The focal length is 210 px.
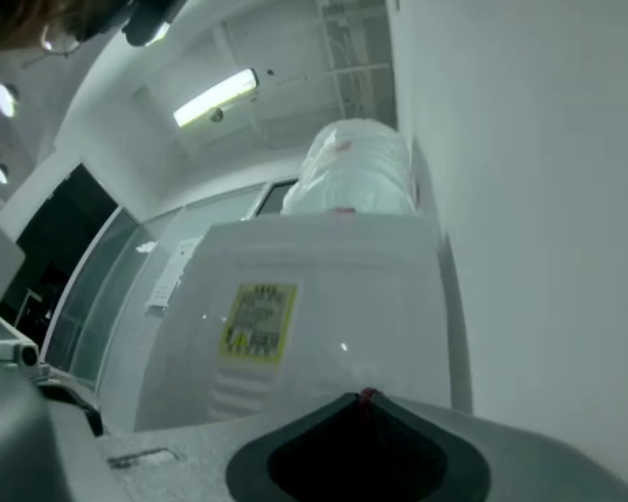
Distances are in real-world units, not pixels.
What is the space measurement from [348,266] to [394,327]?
0.214 feet

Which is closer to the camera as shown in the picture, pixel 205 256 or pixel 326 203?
pixel 205 256

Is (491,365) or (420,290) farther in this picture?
(420,290)

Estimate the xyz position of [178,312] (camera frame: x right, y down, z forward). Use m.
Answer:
(-0.140, 0.056, 0.195)

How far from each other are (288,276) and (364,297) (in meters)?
0.069

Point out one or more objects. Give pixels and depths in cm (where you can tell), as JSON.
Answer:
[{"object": "clear domed water bottle", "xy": [355, 167]}, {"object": "tall white water dispenser", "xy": [320, 308]}, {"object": "rectangular yellow label", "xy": [260, 320], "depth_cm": 16.2}]

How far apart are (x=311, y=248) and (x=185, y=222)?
2515mm

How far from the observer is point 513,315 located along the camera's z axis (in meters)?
0.053

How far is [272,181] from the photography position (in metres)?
2.075

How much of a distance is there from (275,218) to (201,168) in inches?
148.30

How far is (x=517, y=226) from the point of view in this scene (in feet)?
0.182

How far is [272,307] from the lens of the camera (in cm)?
16.7

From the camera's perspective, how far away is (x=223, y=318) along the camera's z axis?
175mm

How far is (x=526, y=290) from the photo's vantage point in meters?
0.048

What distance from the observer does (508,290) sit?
0.059 metres

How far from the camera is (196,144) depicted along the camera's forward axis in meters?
3.019

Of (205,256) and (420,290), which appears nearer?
(420,290)

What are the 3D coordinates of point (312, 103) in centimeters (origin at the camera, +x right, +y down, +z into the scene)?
(-8.4, -170.8, 226.2)
